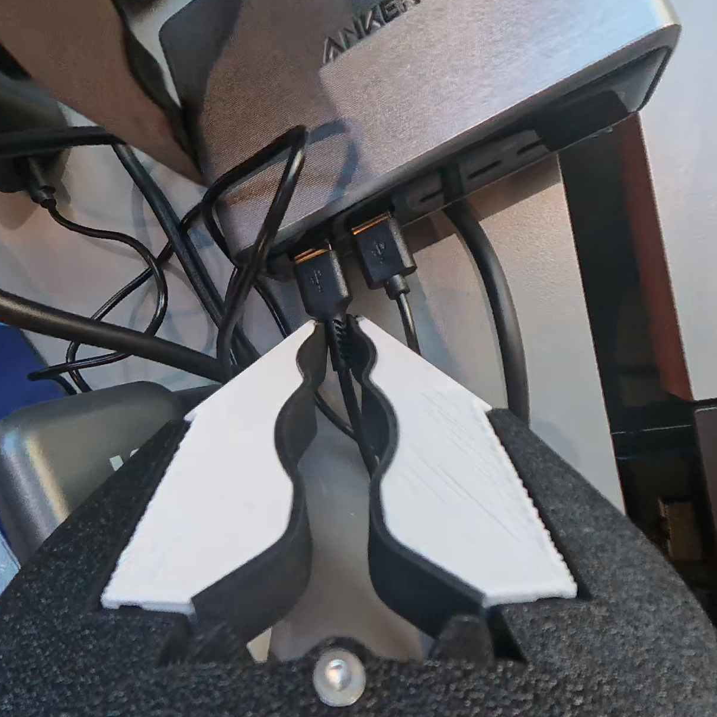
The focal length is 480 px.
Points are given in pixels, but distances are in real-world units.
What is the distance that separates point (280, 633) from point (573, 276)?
0.514ft

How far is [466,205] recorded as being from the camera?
14.3cm

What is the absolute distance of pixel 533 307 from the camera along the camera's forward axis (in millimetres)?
142

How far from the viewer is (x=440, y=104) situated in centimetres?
11.1

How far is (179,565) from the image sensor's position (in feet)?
0.215

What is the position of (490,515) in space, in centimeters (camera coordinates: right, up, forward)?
(2.1, -2.5, 7.5)

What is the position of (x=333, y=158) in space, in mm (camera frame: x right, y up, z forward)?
(-6, 49, 119)

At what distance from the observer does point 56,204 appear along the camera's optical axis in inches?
7.94

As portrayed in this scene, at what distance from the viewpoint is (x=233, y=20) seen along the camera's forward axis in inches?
5.03

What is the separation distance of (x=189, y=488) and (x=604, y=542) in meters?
0.065

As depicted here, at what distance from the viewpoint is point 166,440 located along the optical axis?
0.288 feet

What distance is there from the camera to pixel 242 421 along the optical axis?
0.093 metres

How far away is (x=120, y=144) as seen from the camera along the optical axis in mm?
174

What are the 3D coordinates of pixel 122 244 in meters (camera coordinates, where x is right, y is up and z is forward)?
(-0.097, 0.046, 0.195)
